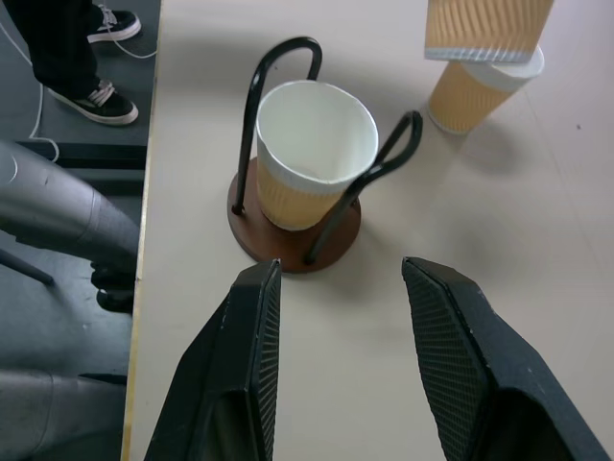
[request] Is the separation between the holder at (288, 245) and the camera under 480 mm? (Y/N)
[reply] Y
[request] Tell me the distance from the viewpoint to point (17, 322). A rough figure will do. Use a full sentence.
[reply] Measured from the camera, point (17, 322) is 935 mm away.
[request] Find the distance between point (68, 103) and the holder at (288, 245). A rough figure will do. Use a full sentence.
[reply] The holder at (288, 245) lies at a distance from point (68, 103) of about 1203 mm.
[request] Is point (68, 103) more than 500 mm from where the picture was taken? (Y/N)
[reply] Y
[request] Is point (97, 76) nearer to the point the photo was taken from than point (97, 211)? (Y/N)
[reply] N
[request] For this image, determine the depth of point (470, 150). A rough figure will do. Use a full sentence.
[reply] The camera sees point (470, 150) at a depth of 382 mm.
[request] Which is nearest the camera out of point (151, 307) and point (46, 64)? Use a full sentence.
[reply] Between point (151, 307) and point (46, 64), the one that comes first in depth is point (151, 307).
